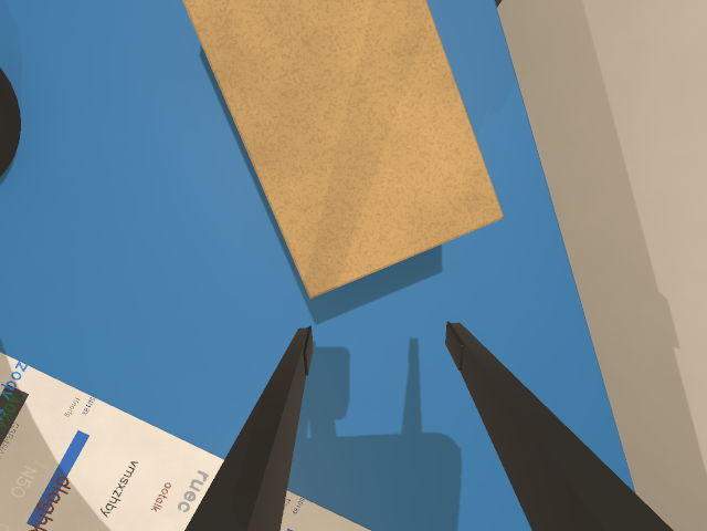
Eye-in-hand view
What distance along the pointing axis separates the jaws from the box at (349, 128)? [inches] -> ~0.3 in
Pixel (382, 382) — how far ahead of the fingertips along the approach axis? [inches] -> ~1.7 in
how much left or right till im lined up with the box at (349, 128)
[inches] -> left by 0.5 in
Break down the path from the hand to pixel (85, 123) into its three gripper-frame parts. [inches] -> left by 6.2 in / up by 3.5 in / forward by 2.9 in
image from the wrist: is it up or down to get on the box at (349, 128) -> up
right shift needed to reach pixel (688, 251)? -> yep
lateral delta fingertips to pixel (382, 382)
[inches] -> right by 0.3 in
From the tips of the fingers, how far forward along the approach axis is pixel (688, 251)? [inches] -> ~6.1 in
